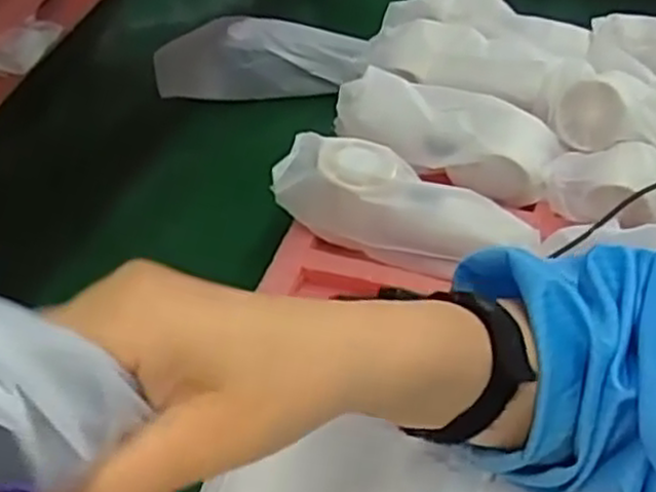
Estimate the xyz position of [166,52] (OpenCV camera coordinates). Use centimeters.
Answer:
(-13.9, -16.8, 67.8)

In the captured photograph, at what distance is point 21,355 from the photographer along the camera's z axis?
0.661ft

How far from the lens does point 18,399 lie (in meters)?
0.20

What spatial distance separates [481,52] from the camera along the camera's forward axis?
0.59 metres

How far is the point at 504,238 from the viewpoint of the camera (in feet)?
1.68

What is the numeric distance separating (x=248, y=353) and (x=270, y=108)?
52.7cm

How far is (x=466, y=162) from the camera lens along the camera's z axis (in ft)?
1.77

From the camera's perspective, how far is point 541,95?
22.92 inches

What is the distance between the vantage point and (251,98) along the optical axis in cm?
69.7

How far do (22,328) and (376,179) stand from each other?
0.32m

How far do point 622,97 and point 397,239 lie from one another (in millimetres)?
205

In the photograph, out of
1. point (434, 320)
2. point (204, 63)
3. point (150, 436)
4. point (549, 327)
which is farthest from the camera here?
point (204, 63)

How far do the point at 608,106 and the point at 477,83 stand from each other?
0.10 meters

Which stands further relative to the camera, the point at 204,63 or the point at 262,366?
the point at 204,63

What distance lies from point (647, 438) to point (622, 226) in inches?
8.02

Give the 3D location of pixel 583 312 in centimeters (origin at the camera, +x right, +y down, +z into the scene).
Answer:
(11.7, 3.1, 34.5)

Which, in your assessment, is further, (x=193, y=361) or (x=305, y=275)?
(x=305, y=275)

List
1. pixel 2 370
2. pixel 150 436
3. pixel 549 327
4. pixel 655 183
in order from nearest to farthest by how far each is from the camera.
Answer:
pixel 2 370
pixel 150 436
pixel 549 327
pixel 655 183

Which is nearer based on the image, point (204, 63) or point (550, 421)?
point (550, 421)

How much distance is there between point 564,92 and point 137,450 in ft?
1.48

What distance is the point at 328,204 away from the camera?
511 mm

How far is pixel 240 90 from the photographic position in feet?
2.25

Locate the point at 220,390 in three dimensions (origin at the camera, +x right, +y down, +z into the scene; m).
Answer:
(-0.033, 0.044, 0.243)
